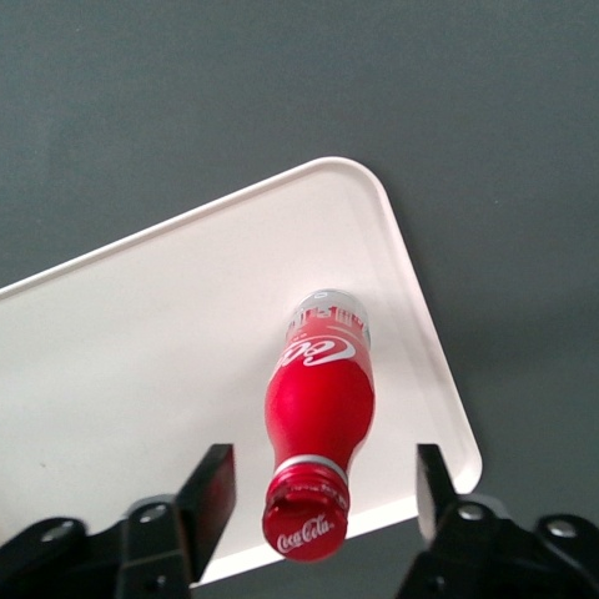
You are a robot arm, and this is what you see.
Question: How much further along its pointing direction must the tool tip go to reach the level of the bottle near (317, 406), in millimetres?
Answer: 29 millimetres.

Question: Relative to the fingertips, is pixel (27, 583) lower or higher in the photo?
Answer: Lower.

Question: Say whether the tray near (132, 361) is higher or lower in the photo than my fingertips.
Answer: Higher.

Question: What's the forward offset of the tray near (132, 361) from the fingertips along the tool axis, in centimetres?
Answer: 17.8 centimetres.

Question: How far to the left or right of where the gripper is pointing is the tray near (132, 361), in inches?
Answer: Left 5.6 inches.

